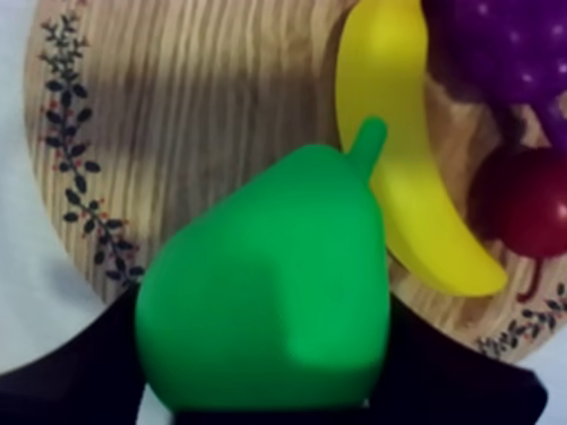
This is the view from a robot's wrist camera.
The camera's distance to point <215, 103> comes out to 184mm.
The distance from the camera to point <557, 152> is 160mm.
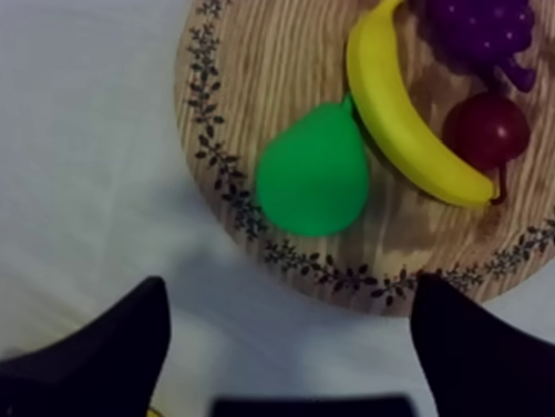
The camera's distance to the board at <246, 67> comes out to 288mm.
The distance from the camera to the pear at <312, 178> is 248mm.
